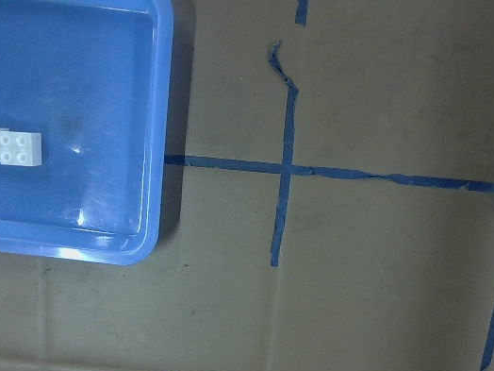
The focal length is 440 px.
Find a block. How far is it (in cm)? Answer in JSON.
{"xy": [20, 148], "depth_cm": 41.5}
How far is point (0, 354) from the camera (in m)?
0.48
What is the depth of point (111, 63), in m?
0.41
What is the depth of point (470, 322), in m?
0.46
